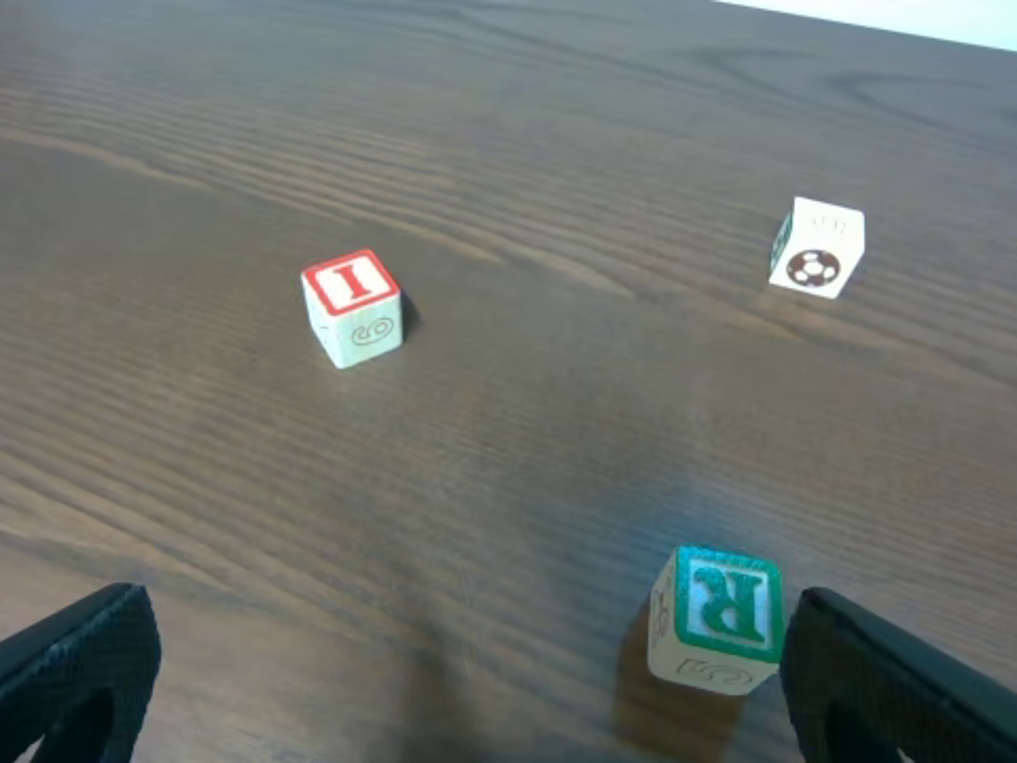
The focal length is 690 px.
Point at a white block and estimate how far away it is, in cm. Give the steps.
Position in the image: (816, 246)
Endpoints: (808, 294), (830, 203)
Size in pixels = sqrt((830 - 808)^2 + (294 - 203)^2) = 94 px
Physical size ≈ 4.1 cm
Distance from the camera = focal length * physical size / size in pixels = 690 * 4.1 / 94 = 30.1 cm
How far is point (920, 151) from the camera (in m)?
0.394
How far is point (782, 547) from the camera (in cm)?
23.4
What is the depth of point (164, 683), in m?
0.201
